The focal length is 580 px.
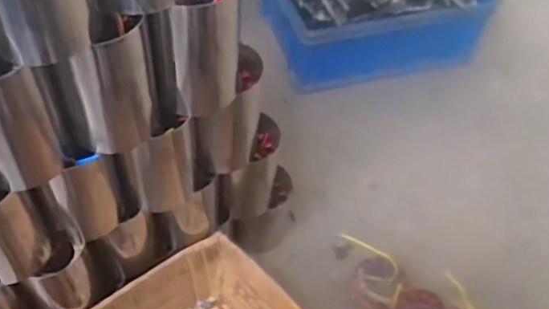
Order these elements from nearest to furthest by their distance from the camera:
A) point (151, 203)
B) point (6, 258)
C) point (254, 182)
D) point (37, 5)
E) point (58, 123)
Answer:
point (37, 5) < point (58, 123) < point (6, 258) < point (151, 203) < point (254, 182)

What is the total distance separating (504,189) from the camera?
1032 millimetres

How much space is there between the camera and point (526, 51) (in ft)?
4.654

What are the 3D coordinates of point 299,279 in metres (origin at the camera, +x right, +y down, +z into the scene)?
(0.038, 0.195, 0.893)

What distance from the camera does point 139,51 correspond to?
1.643 feet

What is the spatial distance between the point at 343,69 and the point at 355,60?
28 millimetres

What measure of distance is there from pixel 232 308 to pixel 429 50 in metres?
0.639

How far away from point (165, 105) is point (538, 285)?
0.699 metres

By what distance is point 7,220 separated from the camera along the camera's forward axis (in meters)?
0.546

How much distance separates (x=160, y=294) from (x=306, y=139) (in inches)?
18.11

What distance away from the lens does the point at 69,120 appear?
528mm

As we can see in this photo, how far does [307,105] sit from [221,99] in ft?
1.802

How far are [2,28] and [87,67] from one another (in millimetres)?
83

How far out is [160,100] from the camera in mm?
575

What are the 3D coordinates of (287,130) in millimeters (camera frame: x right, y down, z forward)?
(23, -43, 1127)

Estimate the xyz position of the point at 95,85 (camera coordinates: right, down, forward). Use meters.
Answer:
(-0.157, -0.059, 0.512)

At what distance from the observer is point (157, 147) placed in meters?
0.608

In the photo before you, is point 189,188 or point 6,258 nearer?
point 6,258

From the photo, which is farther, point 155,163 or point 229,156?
point 229,156

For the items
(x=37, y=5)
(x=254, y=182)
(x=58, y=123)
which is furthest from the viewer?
(x=254, y=182)

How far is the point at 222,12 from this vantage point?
532 millimetres

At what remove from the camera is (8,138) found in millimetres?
494

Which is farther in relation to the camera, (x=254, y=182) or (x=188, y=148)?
(x=254, y=182)
